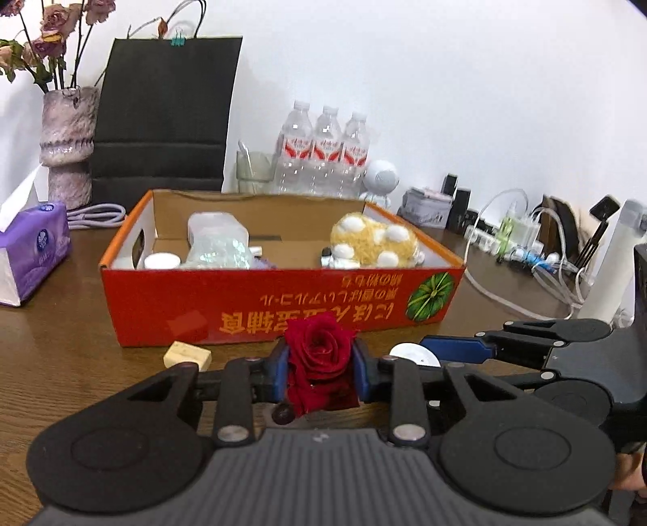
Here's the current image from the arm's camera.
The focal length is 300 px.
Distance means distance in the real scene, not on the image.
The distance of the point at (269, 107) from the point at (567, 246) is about 0.958 metres.
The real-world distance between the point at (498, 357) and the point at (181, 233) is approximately 0.387 metres.
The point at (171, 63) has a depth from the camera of 0.371 metres.
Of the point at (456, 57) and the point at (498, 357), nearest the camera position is the point at (498, 357).
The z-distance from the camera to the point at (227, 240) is 0.234 metres.
